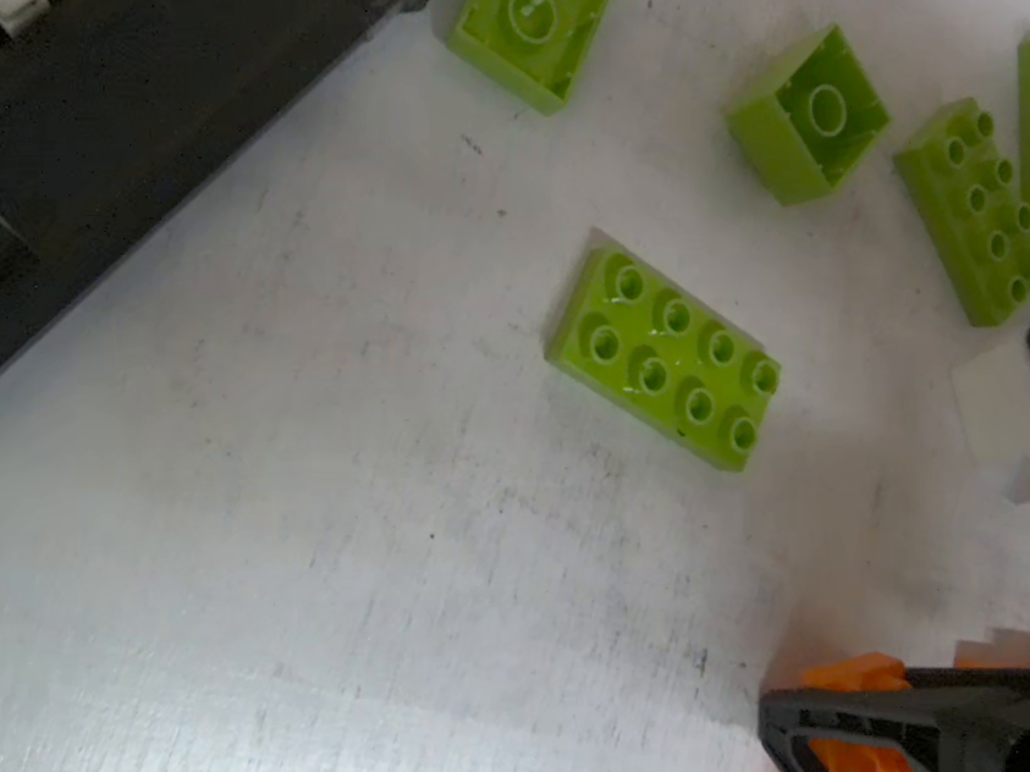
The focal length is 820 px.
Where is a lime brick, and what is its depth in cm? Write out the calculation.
Location: (642, 346)
Opposite edges: (633, 413), (702, 305)
Size in the image = √((702 − 633)² + (413 − 305)²) = 128 px
Physical size ≈ 3.3 cm
Distance = focal length × physical size / size in the image = 820 × 3.3 / 128 = 21.1 cm
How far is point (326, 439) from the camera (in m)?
0.19
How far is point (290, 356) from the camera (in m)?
0.18
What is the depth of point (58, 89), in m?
0.15
